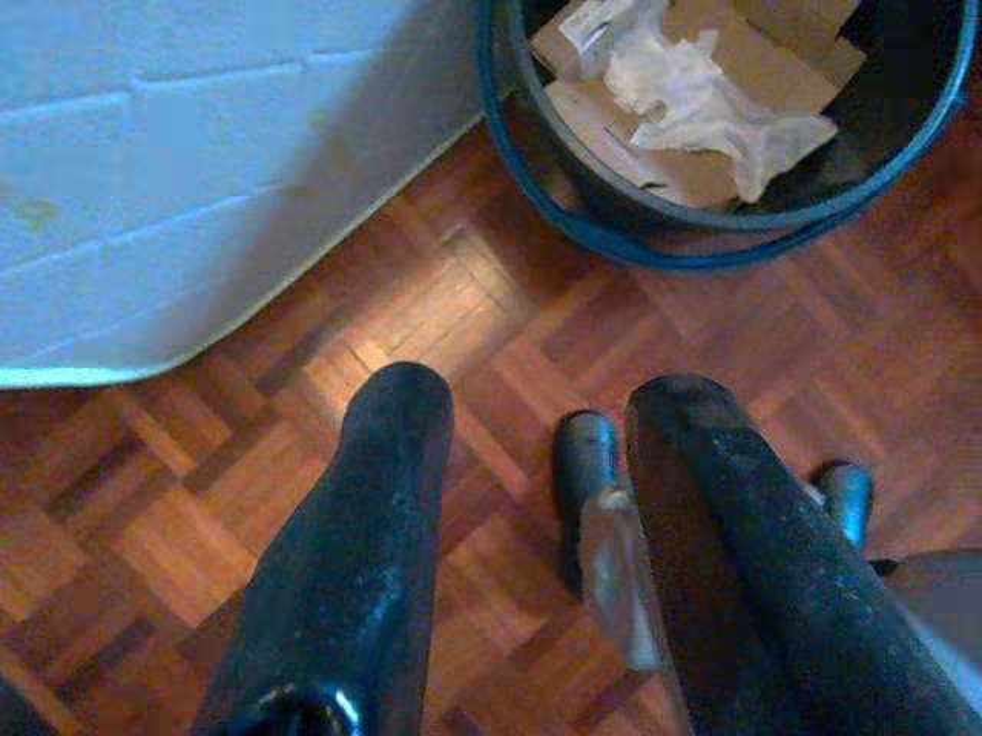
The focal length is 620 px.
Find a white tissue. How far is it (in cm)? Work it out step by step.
Location: (672, 83)
Opposite edges: (617, 44), (783, 171)
Apparent span = sqrt((783 - 617)^2 + (171 - 44)^2) = 209 px
Physical span ≈ 16.7 cm
Distance = focal length * physical span / apparent span = 620 * 16.7 / 209 = 49.5 cm
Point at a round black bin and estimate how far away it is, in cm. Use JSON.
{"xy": [922, 85], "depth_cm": 39.8}
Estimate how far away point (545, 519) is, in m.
0.667
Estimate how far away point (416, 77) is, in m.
0.464
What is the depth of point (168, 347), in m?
0.562
